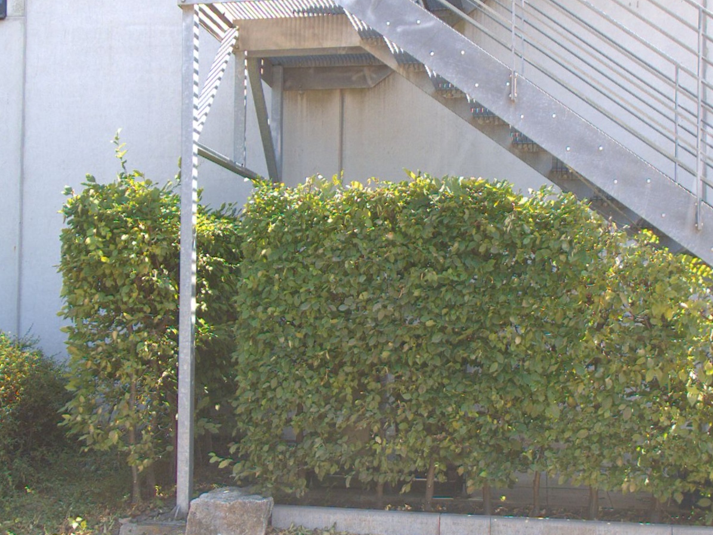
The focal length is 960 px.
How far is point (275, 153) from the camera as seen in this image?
7800 mm

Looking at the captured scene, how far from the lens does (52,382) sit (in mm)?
7233

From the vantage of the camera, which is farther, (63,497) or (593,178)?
(63,497)

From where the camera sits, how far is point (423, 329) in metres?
5.50

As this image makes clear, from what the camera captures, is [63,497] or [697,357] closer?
[697,357]

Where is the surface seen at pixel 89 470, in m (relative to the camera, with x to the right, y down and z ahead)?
(-1.86, 1.35, 6.71)

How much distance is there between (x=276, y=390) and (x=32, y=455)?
217 cm

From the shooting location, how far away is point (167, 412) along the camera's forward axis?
720 cm

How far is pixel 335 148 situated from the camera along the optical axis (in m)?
8.05

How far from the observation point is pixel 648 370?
526cm

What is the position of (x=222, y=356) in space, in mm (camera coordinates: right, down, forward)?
(-938, 588, 6726)

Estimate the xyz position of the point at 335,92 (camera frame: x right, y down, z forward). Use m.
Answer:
(-0.17, -1.39, 8.05)

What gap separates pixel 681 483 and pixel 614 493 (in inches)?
41.3

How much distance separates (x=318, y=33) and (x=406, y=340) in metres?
2.26

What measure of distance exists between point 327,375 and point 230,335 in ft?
3.43

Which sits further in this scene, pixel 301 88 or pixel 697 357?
pixel 301 88

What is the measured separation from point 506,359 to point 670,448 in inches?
39.9

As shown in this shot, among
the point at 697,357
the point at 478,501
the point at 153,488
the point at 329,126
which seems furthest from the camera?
the point at 329,126

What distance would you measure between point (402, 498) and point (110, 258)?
2.32m

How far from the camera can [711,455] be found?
5.20 meters

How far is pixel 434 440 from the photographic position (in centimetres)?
551

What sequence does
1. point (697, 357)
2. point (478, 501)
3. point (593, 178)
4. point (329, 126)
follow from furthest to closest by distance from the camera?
point (329, 126)
point (478, 501)
point (593, 178)
point (697, 357)

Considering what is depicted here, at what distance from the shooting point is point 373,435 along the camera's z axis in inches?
247
